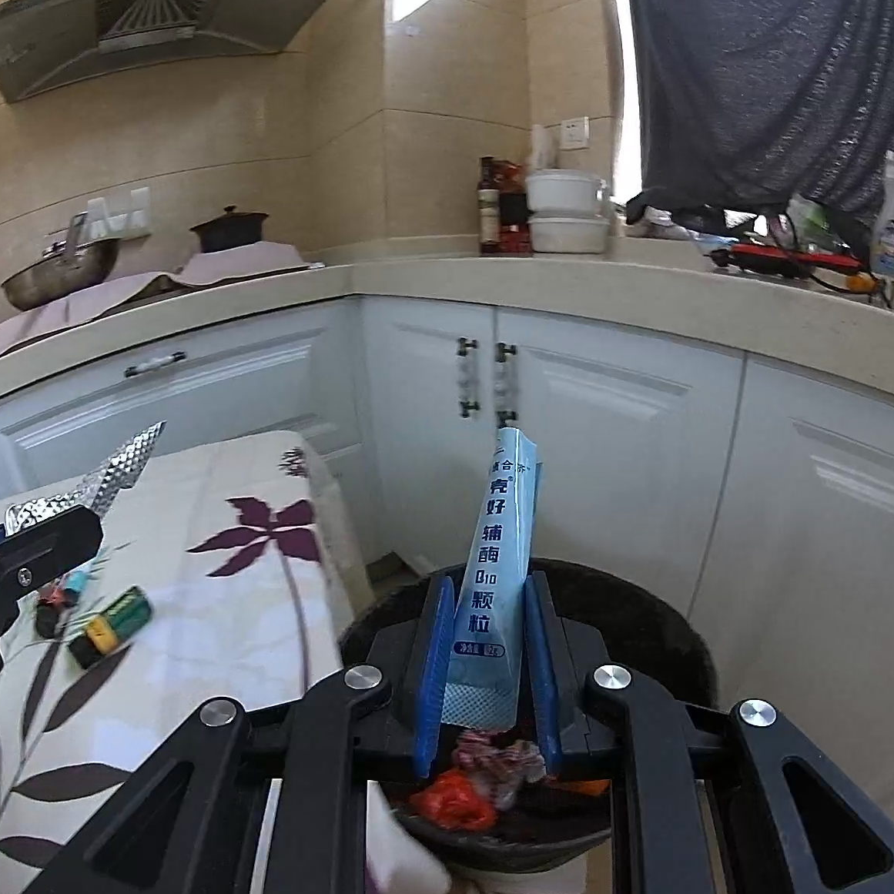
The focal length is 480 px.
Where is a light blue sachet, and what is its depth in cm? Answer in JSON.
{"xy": [486, 663], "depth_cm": 10.6}
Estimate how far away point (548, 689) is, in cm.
7.8
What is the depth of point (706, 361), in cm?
41.0
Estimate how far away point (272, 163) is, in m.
1.072
